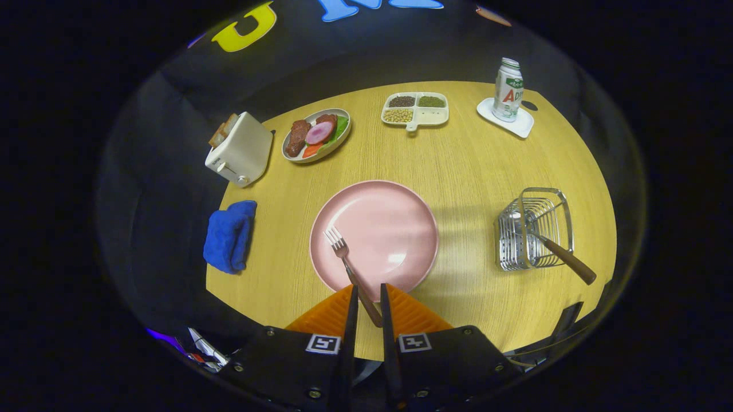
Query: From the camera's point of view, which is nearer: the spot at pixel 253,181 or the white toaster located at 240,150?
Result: the white toaster located at 240,150
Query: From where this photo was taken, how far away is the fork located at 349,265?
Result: about 280 mm
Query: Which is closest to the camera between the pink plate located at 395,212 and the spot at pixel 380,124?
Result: the pink plate located at 395,212
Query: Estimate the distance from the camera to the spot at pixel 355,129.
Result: about 421 mm
